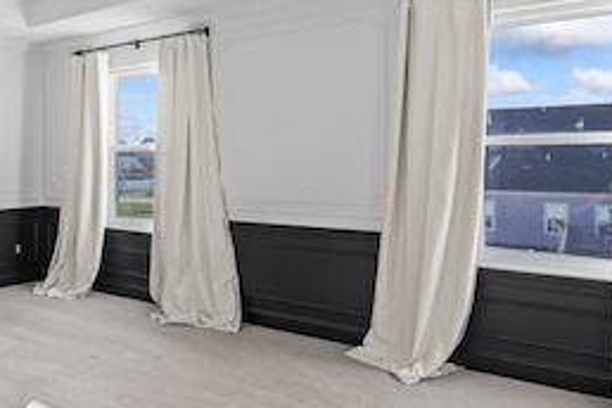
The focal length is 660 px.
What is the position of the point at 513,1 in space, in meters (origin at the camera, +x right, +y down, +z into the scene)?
(1.08, -1.12, 3.84)

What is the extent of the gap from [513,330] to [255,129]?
6.72 ft

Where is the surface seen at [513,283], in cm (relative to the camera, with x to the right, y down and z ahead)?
(107, 41, 393)

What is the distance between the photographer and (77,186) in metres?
5.50

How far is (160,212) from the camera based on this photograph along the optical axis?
5036 mm

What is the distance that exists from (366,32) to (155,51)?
1.87 meters

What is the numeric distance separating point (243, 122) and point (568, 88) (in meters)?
2.03

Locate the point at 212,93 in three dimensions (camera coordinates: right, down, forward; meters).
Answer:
(-0.72, -0.83, 4.83)

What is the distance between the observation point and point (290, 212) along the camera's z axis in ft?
15.2

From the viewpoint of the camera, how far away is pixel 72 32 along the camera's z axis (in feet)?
17.0

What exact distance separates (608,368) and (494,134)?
1330 mm

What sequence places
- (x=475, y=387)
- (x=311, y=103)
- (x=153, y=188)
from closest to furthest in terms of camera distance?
(x=475, y=387) → (x=311, y=103) → (x=153, y=188)

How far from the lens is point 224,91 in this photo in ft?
15.7

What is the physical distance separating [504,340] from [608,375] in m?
0.49

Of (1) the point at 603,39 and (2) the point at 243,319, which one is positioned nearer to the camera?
(1) the point at 603,39

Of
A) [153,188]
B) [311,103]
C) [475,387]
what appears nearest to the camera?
[475,387]

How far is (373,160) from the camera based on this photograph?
14.1ft

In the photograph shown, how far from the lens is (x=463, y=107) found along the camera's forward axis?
12.6 feet

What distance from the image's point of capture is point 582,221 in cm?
392

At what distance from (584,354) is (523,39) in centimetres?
171

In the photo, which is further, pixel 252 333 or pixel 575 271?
pixel 252 333

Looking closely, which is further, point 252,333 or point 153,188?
point 153,188

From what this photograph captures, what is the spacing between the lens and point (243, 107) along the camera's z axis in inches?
186
